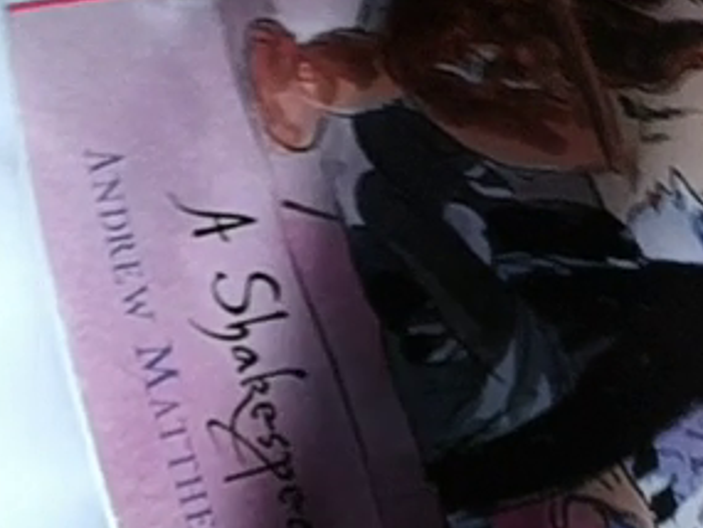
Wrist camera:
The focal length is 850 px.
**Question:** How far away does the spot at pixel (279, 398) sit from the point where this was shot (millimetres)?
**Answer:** 101 mm.

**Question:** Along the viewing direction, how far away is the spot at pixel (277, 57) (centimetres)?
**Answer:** 12.0 cm.

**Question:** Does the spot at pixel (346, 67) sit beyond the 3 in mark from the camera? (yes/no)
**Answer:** Yes.

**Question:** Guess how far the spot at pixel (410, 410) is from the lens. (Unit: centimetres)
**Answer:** 10.7 cm.

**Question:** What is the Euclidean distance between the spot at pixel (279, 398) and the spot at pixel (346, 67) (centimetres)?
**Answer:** 5.0 cm.

